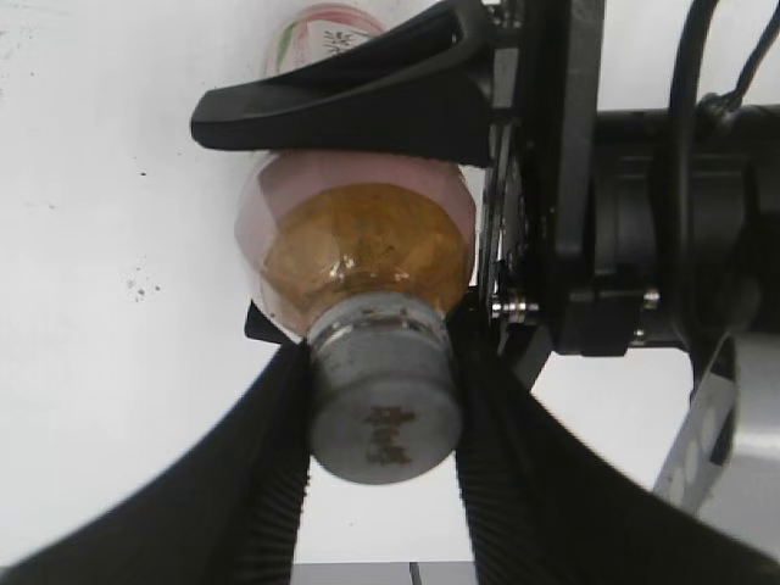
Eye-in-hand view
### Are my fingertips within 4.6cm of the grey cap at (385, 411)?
yes

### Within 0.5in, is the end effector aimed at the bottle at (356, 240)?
no

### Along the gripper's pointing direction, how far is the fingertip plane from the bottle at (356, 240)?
2.1cm

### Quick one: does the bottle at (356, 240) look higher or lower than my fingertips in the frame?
higher

